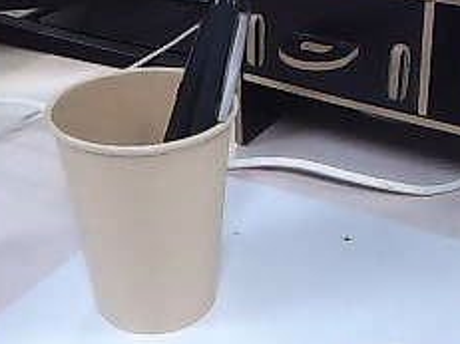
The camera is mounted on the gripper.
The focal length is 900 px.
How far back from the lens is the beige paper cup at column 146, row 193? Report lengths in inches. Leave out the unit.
13.3
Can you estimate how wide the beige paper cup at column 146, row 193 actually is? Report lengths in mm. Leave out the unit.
61
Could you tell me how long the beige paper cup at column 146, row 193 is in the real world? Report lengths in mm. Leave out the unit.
109
